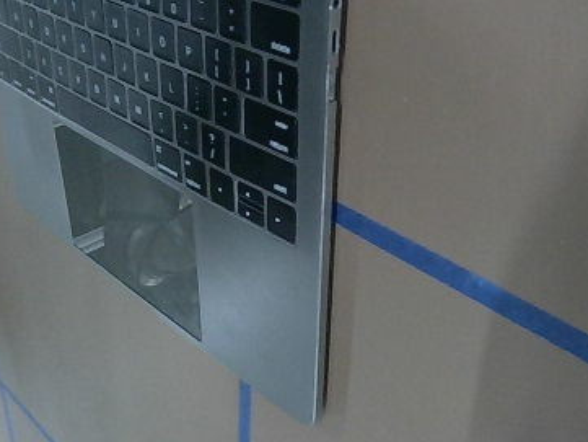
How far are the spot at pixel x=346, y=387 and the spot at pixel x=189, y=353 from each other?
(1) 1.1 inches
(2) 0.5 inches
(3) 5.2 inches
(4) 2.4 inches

3

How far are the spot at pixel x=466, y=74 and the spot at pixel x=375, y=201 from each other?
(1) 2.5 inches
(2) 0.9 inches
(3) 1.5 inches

1

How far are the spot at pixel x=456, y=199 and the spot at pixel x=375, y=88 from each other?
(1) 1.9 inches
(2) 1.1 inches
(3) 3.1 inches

1

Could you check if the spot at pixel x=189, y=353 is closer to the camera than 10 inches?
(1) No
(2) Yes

1

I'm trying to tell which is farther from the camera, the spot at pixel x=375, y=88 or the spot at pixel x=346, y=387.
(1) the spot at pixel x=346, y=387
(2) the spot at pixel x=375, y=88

1

